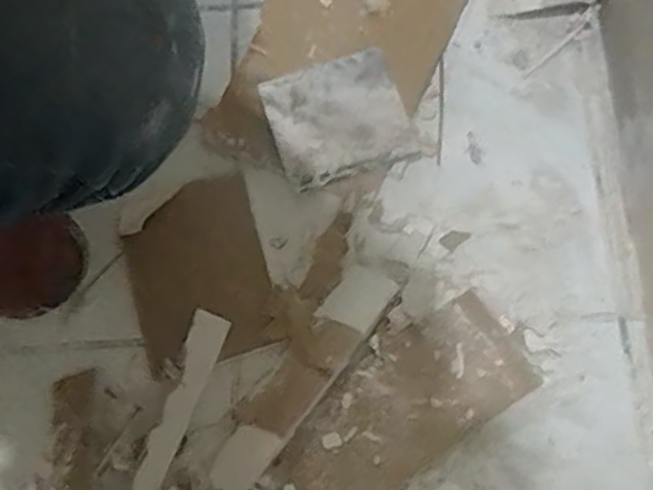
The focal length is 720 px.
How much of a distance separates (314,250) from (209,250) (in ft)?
0.278

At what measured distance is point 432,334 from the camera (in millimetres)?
543

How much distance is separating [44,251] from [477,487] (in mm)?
368

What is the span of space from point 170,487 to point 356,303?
0.191 meters

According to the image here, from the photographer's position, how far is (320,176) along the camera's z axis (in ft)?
1.933

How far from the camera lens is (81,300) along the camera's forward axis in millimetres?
581

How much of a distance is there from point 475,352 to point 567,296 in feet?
0.294

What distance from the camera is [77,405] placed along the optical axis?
21.43 inches

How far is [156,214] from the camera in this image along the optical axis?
60.0cm

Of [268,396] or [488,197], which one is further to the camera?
[488,197]

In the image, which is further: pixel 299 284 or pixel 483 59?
pixel 483 59

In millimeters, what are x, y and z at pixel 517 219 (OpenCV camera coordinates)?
(157, -21, 584)

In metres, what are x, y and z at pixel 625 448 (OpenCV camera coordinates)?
(0.222, 0.151, 0.524)

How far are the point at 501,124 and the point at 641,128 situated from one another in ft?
0.367

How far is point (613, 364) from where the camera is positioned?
21.28 inches

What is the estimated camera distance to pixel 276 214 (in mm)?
592

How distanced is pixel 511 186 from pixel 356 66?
16.6cm

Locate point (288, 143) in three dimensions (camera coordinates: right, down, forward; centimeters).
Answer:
(-3.2, -8.4, 59.8)

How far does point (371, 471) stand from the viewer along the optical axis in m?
0.518

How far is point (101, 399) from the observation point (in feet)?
1.794

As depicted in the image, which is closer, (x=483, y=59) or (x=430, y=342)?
(x=430, y=342)
